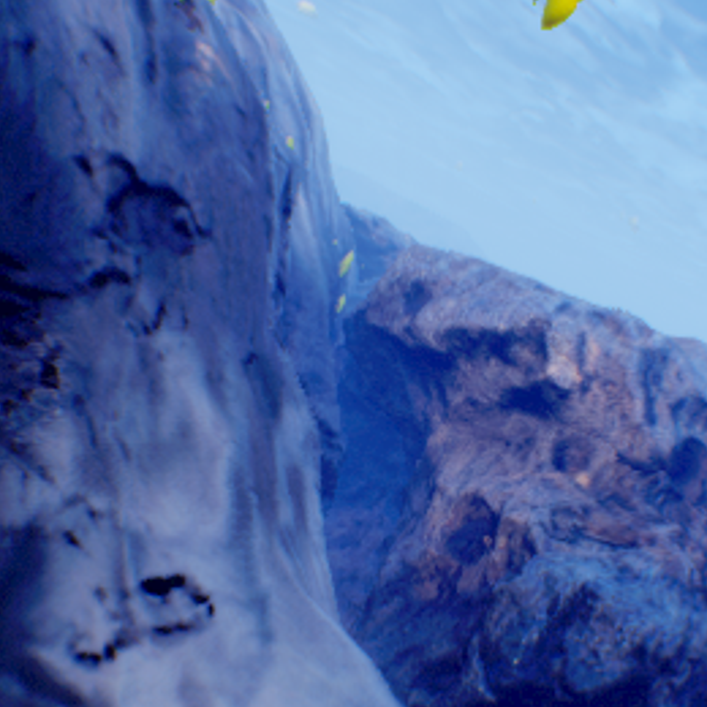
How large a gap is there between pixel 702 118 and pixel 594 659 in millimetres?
30651

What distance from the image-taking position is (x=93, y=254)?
3101 millimetres

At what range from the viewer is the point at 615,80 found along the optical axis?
31540 mm

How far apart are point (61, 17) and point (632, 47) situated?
92.0 feet

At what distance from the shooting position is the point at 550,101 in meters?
38.5

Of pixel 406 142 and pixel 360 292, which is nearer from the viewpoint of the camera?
pixel 360 292

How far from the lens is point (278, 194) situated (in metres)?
4.82

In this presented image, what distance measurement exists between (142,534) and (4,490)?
48 centimetres

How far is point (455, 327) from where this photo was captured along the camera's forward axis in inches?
249

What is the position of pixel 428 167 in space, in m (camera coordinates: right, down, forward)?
(6.99, -16.03, 77.89)

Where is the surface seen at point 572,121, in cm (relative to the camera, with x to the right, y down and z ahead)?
(1014, -1041, 3979)

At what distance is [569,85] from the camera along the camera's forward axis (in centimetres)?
3486

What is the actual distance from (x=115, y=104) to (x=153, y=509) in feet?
4.72

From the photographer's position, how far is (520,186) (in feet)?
211

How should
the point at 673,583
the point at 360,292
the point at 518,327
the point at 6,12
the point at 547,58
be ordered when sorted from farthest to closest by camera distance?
the point at 547,58, the point at 360,292, the point at 518,327, the point at 673,583, the point at 6,12

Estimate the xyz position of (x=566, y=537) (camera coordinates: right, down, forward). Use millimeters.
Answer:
(1247, 1072, 4851)

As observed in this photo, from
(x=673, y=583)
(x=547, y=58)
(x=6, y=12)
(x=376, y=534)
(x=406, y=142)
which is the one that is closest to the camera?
(x=6, y=12)

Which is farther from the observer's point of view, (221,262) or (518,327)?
(518,327)

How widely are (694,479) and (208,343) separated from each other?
427 centimetres

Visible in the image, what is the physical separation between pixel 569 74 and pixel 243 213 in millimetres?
32546

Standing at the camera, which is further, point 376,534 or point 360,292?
point 360,292

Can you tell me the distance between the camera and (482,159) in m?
60.7

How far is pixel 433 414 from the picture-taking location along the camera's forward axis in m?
6.80
